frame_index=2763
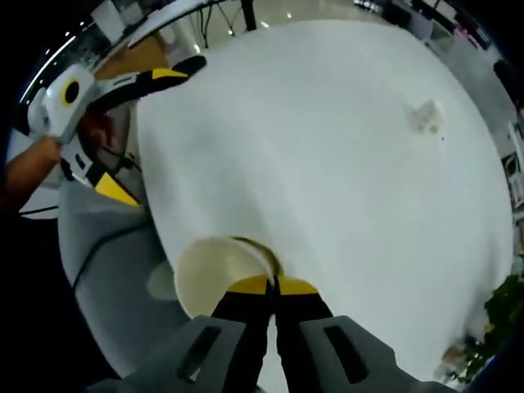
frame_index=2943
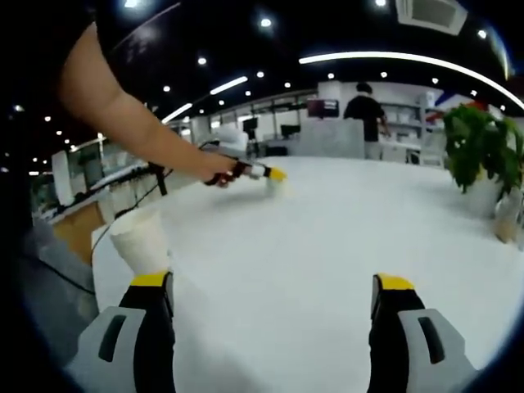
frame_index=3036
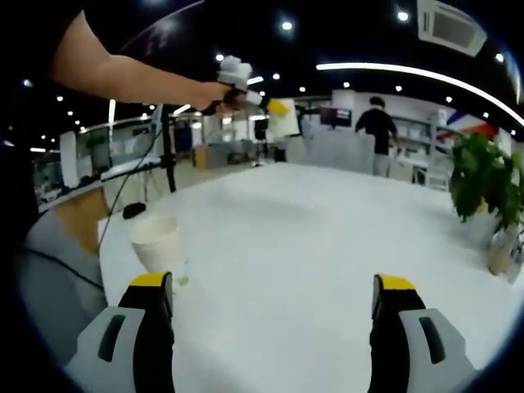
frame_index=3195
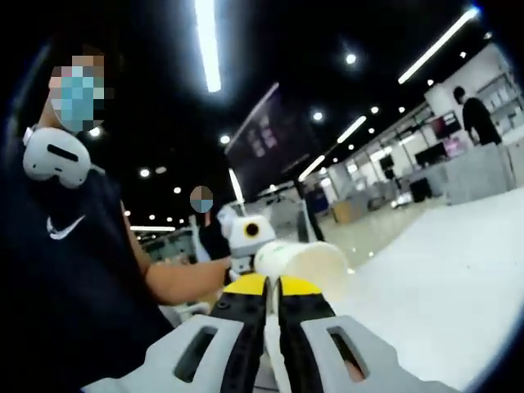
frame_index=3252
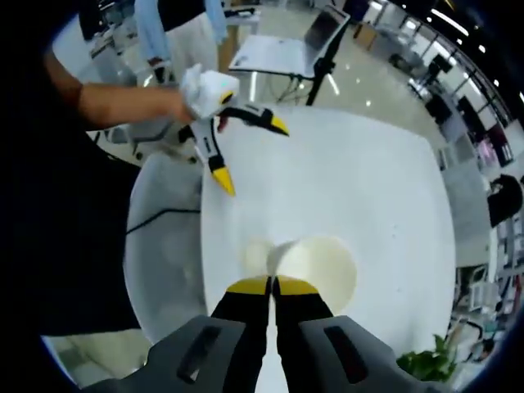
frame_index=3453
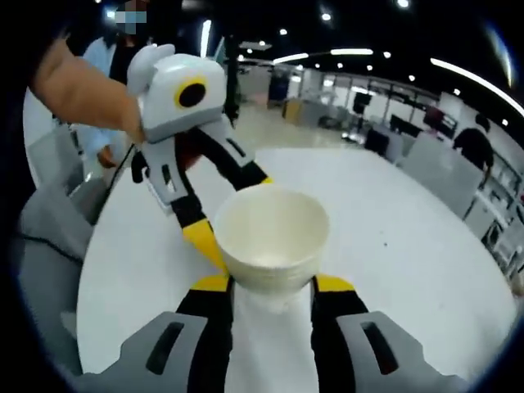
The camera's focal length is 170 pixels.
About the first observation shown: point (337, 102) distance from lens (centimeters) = 25.2
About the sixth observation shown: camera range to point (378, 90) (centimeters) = 384.3
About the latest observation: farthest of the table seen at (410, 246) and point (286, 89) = point (286, 89)
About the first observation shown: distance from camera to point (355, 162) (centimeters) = 23.3
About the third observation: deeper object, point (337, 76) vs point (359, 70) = point (337, 76)
